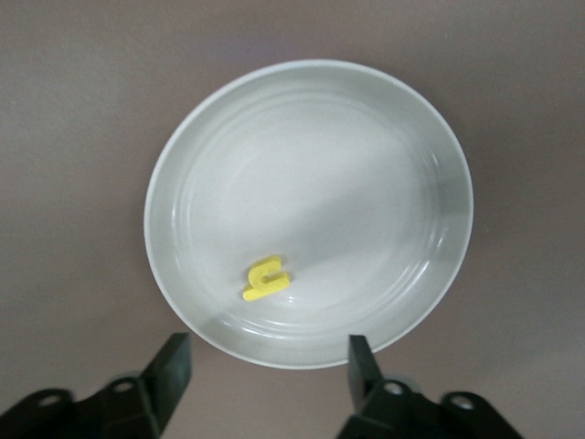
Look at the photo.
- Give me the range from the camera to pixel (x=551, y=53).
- 213 mm.
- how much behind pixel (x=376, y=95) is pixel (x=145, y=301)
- 50 mm.
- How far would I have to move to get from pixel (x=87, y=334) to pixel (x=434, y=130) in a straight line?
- 267 mm.
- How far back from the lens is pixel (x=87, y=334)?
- 248 mm.
